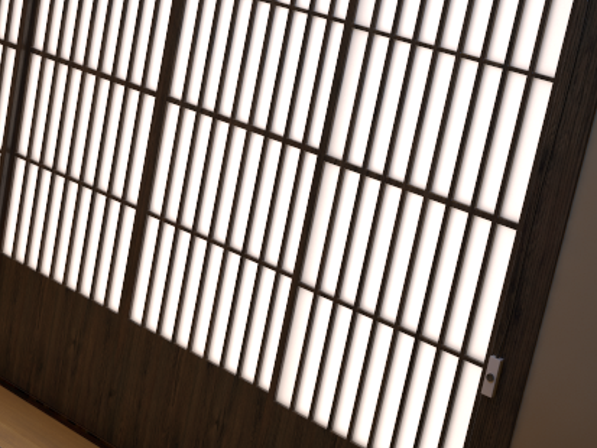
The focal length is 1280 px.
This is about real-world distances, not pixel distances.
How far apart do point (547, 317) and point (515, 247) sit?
19cm

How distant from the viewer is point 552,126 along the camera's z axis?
3.17 m

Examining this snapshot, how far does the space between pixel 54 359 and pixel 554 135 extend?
6.79ft

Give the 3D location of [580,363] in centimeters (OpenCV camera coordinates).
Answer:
(68, 34, 319)

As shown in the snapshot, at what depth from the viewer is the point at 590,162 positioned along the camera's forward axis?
3.13 meters

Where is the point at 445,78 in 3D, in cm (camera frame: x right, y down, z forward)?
(60, -59, 526)

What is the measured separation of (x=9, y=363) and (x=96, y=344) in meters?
0.47

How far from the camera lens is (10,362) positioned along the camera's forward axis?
15.1 ft

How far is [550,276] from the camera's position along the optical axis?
321 cm

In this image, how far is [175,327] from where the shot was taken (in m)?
4.08

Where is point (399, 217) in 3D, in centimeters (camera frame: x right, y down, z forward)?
(27, -2, 349)

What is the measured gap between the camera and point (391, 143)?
3.48m

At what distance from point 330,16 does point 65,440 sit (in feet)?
5.57

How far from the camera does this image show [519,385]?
3.29 metres

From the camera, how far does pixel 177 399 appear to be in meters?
4.10

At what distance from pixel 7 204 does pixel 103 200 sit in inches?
77.8

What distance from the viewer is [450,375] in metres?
5.19
